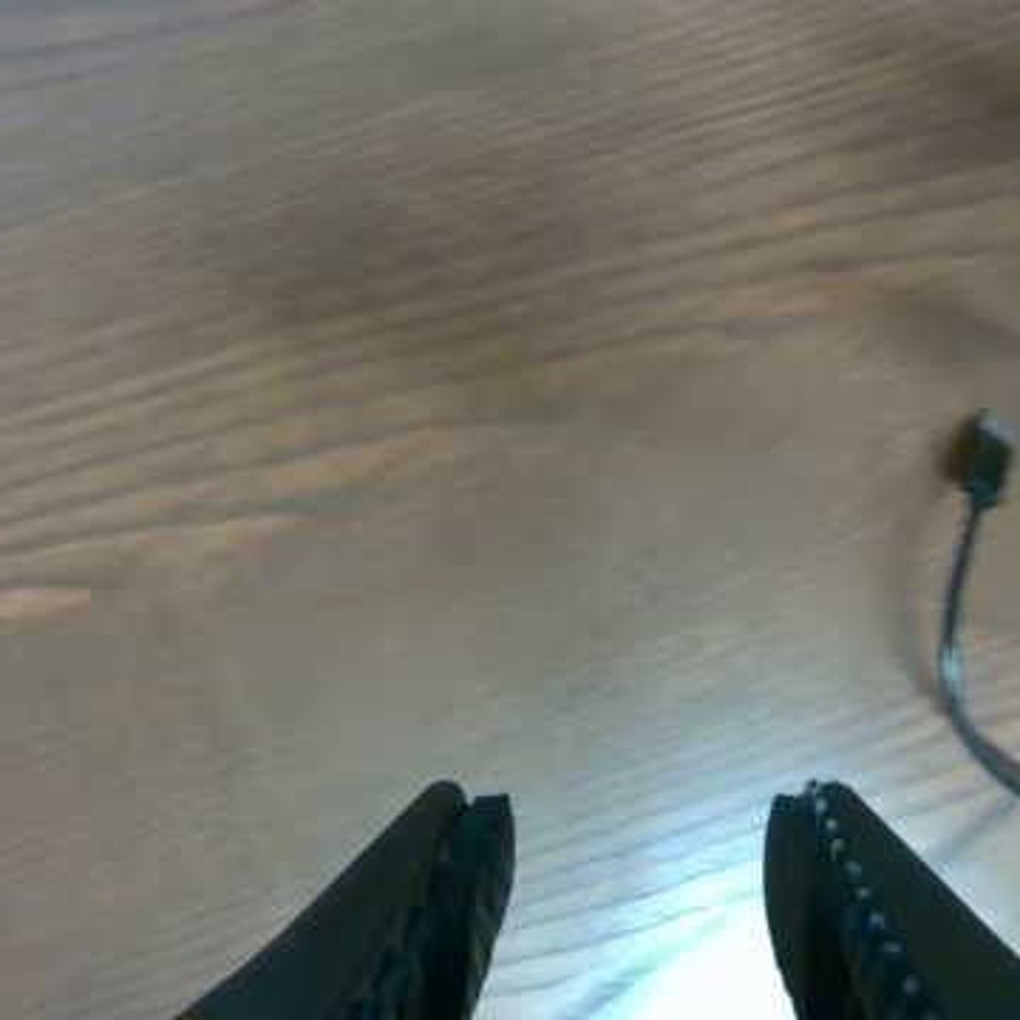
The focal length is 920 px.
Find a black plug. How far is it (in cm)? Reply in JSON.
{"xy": [984, 443], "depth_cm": 33.4}
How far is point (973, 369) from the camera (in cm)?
34.1
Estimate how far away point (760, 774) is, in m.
0.318
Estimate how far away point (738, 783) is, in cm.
31.8
